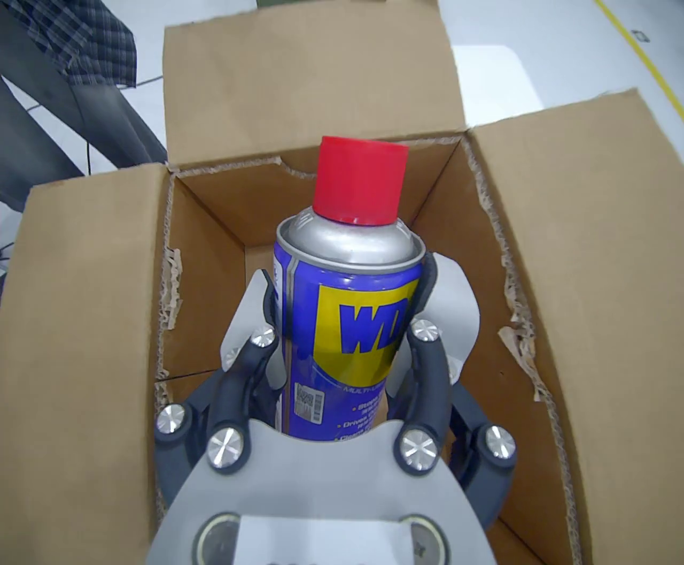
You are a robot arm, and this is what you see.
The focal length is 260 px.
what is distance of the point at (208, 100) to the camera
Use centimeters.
19.3 cm
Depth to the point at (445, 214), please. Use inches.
8.9 in
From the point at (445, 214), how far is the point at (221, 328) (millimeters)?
232 mm
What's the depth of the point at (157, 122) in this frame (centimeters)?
117.5 cm
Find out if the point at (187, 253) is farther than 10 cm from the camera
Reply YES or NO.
YES
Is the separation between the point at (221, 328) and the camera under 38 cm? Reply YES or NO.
YES
